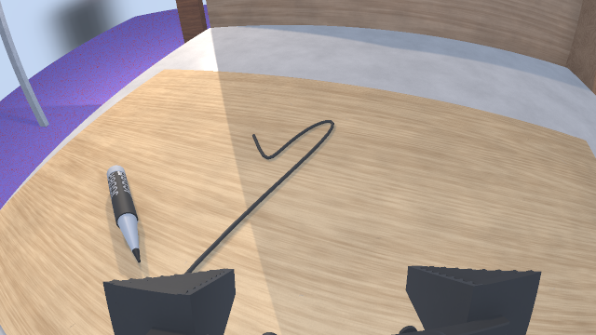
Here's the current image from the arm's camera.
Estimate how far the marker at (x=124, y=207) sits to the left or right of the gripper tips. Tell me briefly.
Maybe 14.4 centimetres left.
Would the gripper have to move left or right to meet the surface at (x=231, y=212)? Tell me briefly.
Looks like left.
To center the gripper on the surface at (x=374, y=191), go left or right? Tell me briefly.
Right, I think.
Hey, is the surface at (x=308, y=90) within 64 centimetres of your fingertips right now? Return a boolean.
true
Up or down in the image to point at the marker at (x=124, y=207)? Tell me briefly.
The gripper should go up.
